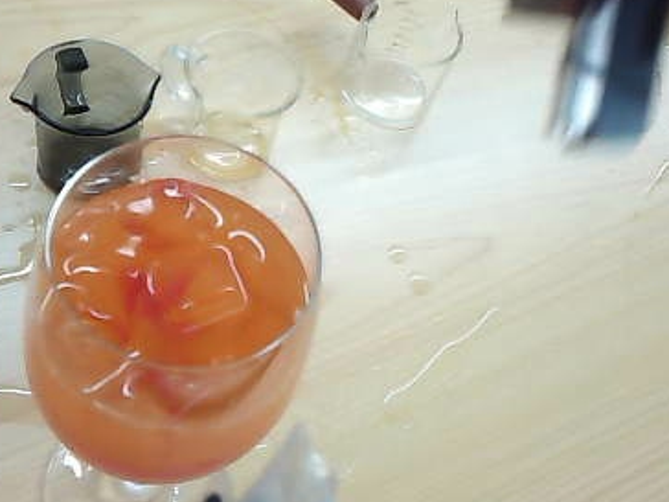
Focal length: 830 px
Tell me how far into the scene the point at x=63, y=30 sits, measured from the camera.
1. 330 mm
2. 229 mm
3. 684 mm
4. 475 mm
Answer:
4.
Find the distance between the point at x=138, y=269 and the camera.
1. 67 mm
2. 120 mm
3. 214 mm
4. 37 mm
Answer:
3.
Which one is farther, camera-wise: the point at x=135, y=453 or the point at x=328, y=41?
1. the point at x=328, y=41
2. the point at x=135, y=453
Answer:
1.
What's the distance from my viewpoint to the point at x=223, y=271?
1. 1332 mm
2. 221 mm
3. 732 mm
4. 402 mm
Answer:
2.
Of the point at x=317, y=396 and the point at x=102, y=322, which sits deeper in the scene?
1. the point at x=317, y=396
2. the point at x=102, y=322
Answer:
1.
